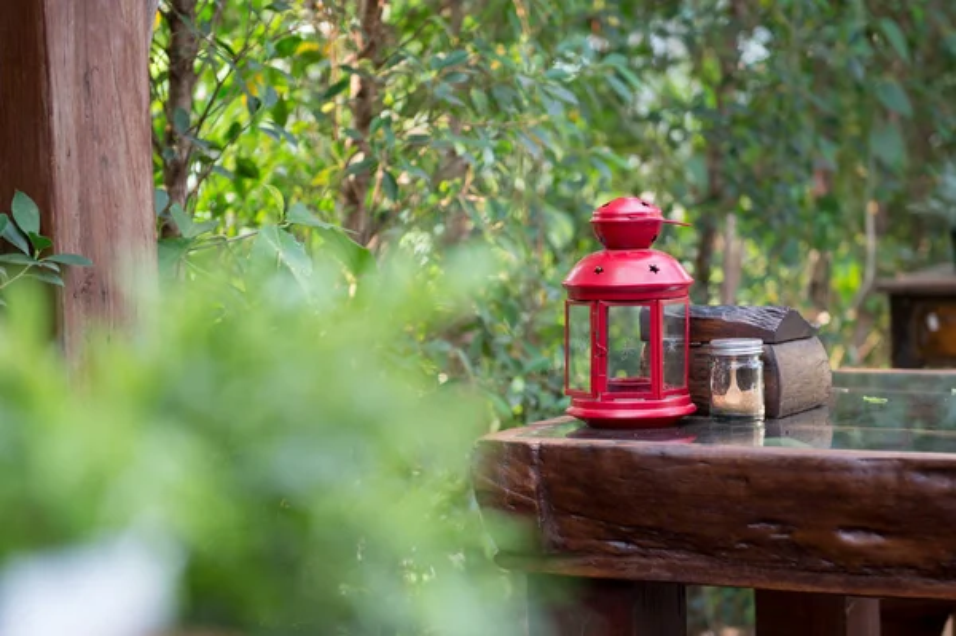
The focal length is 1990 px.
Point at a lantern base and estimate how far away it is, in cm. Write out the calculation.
Pixel: (631, 412)
Endpoints: (568, 413), (695, 410)
Apparent span = √((695 − 568)² + (413 − 410)²) = 127 px
True span ≈ 12.2 cm
Distance from the camera = focal length × true span / apparent span = 1990 × 12.2 / 127 = 191.2 cm
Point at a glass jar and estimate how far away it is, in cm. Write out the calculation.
Pixel: (736, 378)
Endpoints: (736, 338), (736, 418)
Apparent span = 418 − 338 = 80 px
True span ≈ 7.8 cm
Distance from the camera = focal length × true span / apparent span = 1990 × 7.8 / 80 = 194.0 cm
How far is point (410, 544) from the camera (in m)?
0.97
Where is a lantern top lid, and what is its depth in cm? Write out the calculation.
Pixel: (628, 223)
Endpoints: (591, 223), (687, 223)
Apparent span = 687 − 591 = 96 px
True span ≈ 9.2 cm
Distance from the camera = focal length × true span / apparent span = 1990 × 9.2 / 96 = 190.7 cm
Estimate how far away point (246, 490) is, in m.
0.97
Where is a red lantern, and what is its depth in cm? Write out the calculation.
Pixel: (626, 324)
Endpoints: (626, 427), (628, 198)
Apparent span = √((628 − 626)² + (427 − 198)²) = 229 px
True span ≈ 22.2 cm
Distance from the camera = focal length × true span / apparent span = 1990 × 22.2 / 229 = 192.9 cm
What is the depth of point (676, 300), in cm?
193.5
